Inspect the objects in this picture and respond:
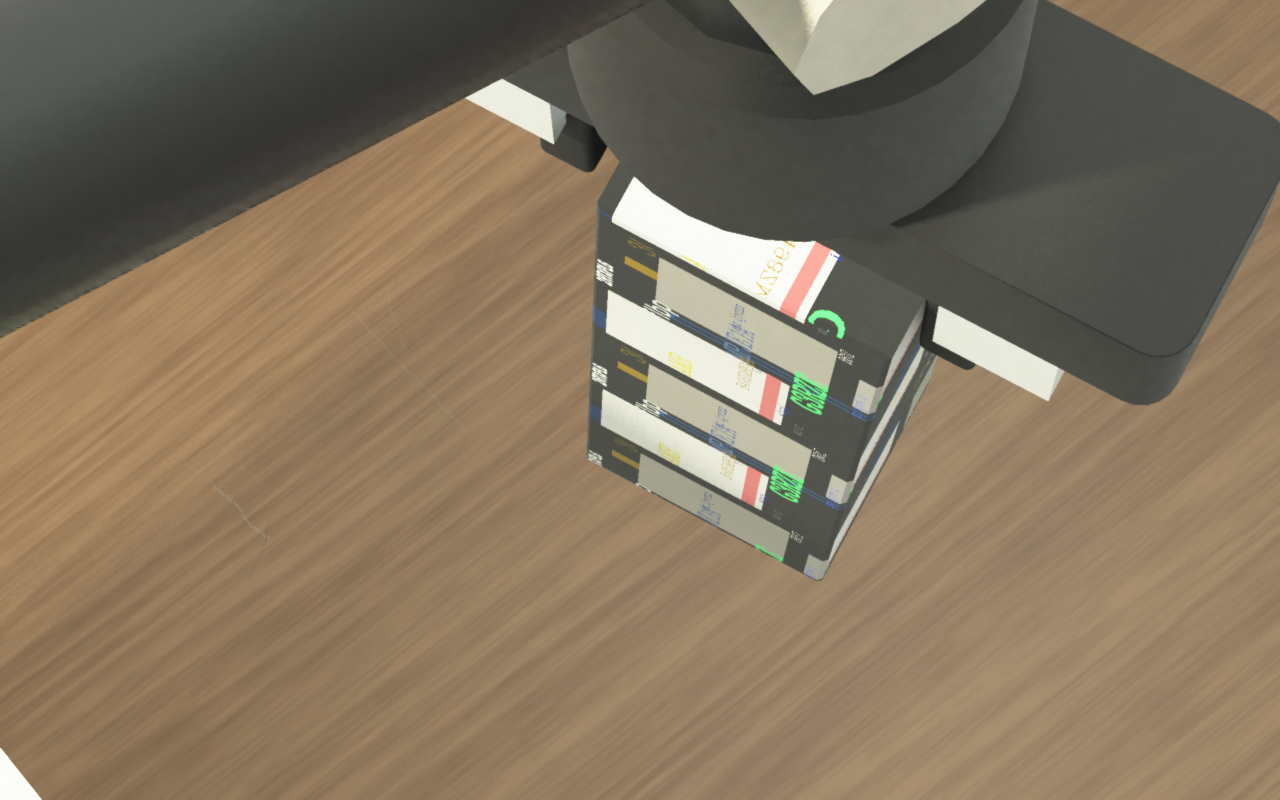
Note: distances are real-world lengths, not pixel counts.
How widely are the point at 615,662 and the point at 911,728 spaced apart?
0.114 metres

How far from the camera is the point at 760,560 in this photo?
2.045 meters

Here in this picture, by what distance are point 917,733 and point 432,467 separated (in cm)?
20.9

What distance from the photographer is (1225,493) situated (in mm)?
2051

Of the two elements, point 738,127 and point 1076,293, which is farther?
point 1076,293

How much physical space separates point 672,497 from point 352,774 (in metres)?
1.100

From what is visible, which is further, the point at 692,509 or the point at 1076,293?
the point at 692,509

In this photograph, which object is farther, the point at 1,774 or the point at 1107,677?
the point at 1107,677

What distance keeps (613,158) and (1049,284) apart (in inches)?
55.07

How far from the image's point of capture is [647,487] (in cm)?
94.1

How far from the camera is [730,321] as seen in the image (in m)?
0.781

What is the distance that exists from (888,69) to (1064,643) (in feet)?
4.667

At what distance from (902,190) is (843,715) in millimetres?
1366

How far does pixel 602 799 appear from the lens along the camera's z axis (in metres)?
2.023

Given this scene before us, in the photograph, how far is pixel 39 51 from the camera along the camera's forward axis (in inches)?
18.40

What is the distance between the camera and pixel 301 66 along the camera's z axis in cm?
48.9

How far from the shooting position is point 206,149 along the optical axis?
1.585 ft

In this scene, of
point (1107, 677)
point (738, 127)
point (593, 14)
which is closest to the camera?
point (593, 14)

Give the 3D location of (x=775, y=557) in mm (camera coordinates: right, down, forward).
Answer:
(24, 27, 940)

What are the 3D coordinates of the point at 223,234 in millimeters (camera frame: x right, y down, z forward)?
(-160, -63, 2077)

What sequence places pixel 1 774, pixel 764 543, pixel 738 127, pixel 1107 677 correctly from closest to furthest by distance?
1. pixel 738 127
2. pixel 1 774
3. pixel 764 543
4. pixel 1107 677

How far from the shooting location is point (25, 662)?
2.035m

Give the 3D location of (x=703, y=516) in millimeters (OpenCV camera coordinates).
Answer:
(11, 20, 939)
